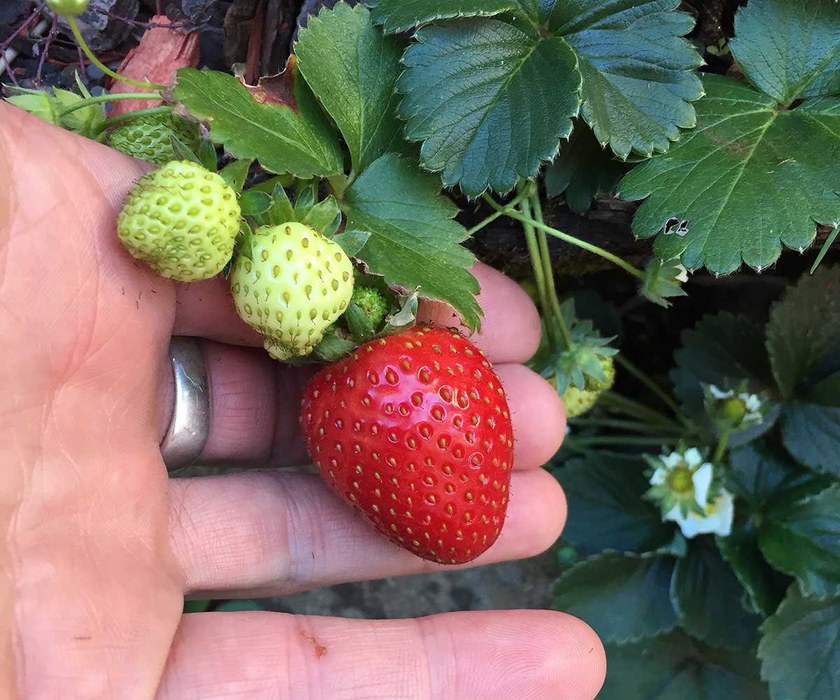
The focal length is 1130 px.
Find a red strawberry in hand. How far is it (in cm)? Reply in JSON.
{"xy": [416, 440], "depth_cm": 18.8}
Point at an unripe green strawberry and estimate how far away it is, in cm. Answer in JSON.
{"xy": [290, 286], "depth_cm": 17.3}
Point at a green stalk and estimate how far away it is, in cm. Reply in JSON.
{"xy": [547, 262], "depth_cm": 21.4}
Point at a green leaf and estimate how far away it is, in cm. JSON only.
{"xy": [486, 101], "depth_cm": 19.0}
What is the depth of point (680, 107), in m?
0.189
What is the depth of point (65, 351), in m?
0.184
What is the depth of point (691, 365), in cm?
26.3
